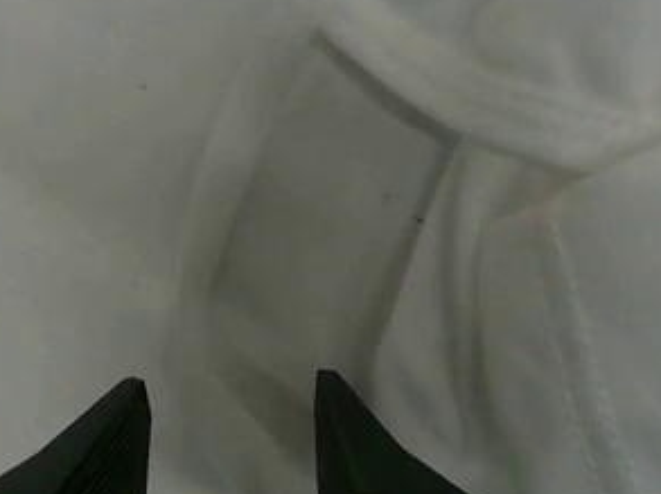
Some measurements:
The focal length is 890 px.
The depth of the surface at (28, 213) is 6.3 inches.
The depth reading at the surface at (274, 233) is 5.9 inches.
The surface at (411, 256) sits 5.6 inches from the camera.
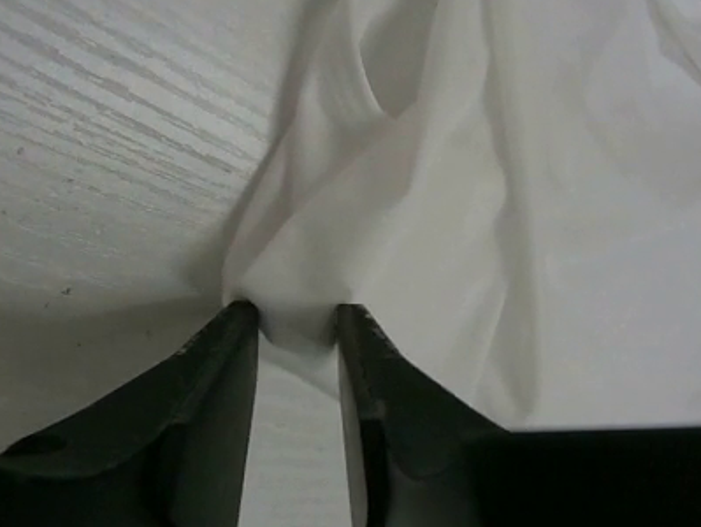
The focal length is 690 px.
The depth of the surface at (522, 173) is 8.2 inches.
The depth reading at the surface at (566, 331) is 9.5 inches.
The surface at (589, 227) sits 9.4 inches from the camera.
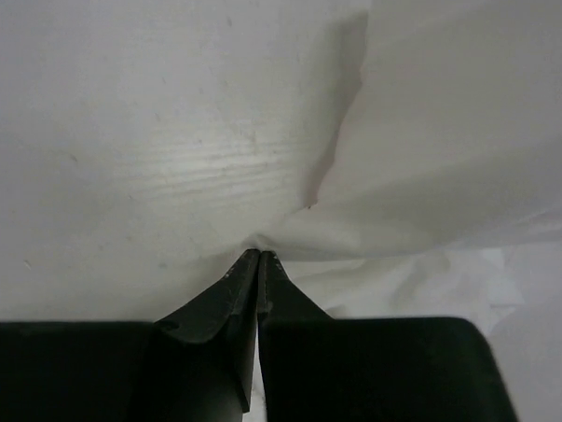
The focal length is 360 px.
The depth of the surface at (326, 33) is 8.8 inches.
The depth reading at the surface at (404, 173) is 8.3 inches.
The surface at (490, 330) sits 9.9 inches from the camera.
